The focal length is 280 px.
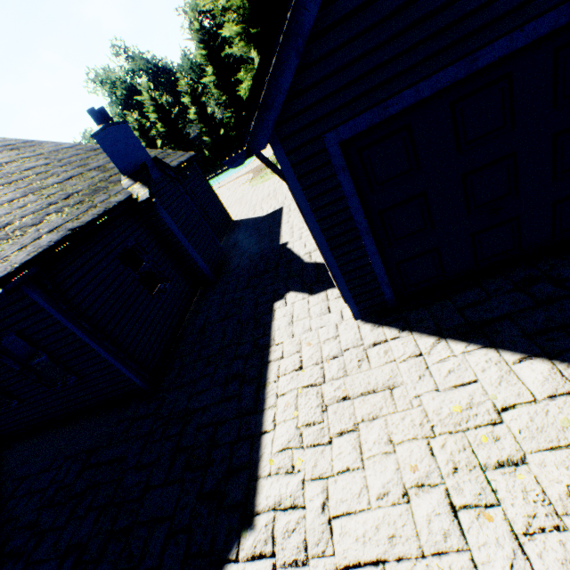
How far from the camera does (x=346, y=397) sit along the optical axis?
13.3 ft

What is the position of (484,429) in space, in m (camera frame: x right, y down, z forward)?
(2.10, 1.53, 3.01)

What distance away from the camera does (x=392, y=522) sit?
9.14 feet

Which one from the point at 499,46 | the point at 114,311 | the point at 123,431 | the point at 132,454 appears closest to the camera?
the point at 499,46

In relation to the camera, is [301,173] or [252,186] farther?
[252,186]

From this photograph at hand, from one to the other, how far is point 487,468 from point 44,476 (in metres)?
7.87

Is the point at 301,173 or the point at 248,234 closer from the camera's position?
the point at 301,173

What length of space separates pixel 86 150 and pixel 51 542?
11.1 m

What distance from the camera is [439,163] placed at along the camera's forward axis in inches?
145

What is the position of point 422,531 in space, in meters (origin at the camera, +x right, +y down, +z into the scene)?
(1.27, 2.28, 2.64)

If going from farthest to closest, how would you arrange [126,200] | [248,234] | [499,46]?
[248,234] → [126,200] → [499,46]

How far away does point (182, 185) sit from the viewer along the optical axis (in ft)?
37.2

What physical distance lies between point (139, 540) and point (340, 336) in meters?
4.06

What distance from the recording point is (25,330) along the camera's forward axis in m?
5.49

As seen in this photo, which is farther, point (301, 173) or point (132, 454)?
point (132, 454)

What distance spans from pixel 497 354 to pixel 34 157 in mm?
12339

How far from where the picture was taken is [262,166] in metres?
24.7

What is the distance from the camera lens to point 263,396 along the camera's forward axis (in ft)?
15.6

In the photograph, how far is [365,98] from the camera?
3270mm

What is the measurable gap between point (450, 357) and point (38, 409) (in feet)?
29.7

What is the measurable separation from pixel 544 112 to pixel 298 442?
5.08 meters

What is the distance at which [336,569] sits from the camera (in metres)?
2.71

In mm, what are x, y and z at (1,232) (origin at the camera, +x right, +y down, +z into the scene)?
(-5284, -987, 5309)
